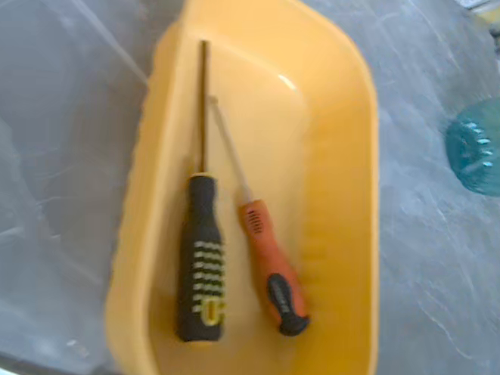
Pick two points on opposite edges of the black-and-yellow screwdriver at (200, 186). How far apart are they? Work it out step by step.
Real size ~ 18.8 cm
Edge pixels: (200, 42), (200, 341)
Size in pixels = 341 - 42 = 299 px
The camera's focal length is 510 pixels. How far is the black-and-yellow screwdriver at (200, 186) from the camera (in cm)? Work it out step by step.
Depth = focal length * real size / size in pixels = 510 * 18.8 / 299 = 32.1 cm
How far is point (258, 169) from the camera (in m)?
0.370
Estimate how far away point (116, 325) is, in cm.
25.2
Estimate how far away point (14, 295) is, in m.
0.260
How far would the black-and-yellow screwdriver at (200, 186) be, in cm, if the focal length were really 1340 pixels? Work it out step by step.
Depth = focal length * real size / size in pixels = 1340 * 18.8 / 299 = 84.3 cm
